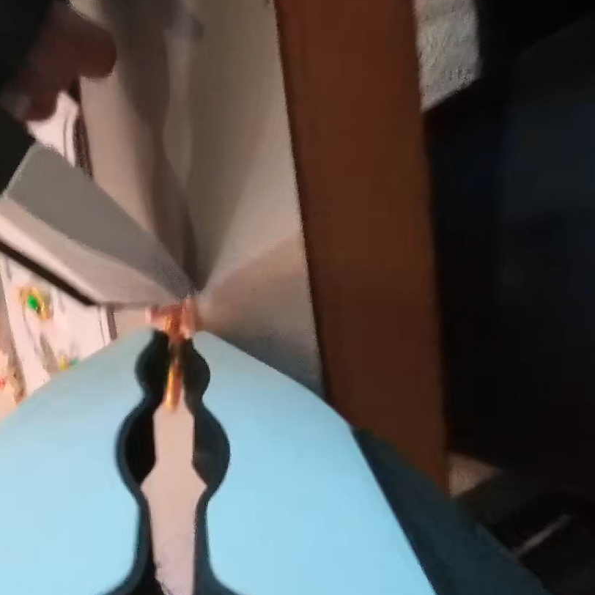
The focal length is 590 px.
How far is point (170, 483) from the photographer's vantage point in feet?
0.63

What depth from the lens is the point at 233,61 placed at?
11.5cm

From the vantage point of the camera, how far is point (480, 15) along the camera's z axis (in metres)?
0.38

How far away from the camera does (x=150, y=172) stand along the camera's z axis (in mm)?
151

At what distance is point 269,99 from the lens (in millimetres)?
109

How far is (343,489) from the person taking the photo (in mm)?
84

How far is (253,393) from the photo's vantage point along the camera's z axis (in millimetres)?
102
